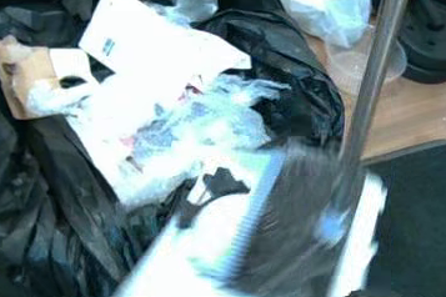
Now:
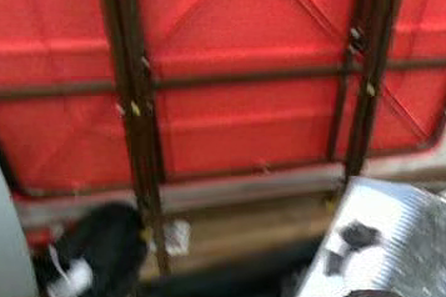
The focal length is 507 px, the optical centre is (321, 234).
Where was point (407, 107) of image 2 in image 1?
out of view
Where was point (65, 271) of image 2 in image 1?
out of view
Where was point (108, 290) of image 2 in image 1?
out of view
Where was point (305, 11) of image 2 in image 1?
out of view
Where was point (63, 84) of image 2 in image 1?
out of view
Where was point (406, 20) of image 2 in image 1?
out of view
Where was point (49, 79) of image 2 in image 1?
out of view
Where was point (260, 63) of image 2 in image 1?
out of view
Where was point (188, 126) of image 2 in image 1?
out of view
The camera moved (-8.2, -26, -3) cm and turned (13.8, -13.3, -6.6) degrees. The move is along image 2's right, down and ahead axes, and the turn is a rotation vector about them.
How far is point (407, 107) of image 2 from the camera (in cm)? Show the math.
Match in image 1: out of view, so can't triangulate
Depth ≈ 102.4 cm
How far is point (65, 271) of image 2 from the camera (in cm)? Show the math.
Match in image 1: out of view, so can't triangulate
Depth ≈ 96.2 cm
